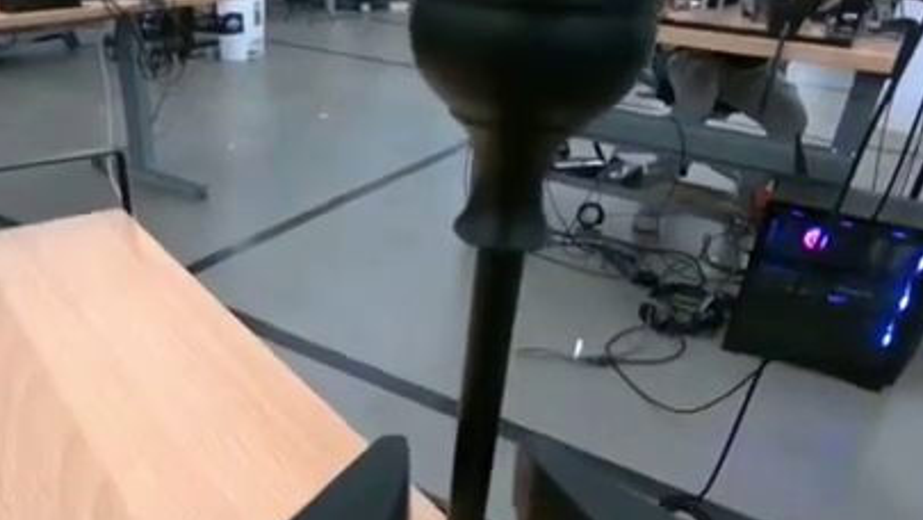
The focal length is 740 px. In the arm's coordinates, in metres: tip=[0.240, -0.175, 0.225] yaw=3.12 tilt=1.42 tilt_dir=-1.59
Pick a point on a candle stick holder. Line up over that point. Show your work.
Candle stick holder: at (509, 60)
Spot straight below the gripper: (455, 462)
Gap right in the image ≈ 0.002 m
Gap up in the image ≈ -0.007 m, ignoring height (the point only appears above the landing spot because of the viewpoint)
Image right, in the arm's axes = (cos(yaw), sin(yaw)) = (cos(3.12), sin(3.12)) = (-1.000, 0.022)
Image up, in the arm's axes = (-sin(yaw), cos(yaw)) = (-0.022, -1.000)
Move = gap right × image right + gap up × image up = 0.002 × (-1.000, 0.022) + (-0.007) × (-0.022, -1.000) = (-0.002, 0.007) m
New position = tip + move = (0.240, -0.175) + (-0.002, 0.007) = (0.238, -0.168) m
Length of the move = √((-0.002)² + 0.007²) = 0.007 m
Lined up before moving (within 0.02 m)? 0.007 < 0.02, so yes
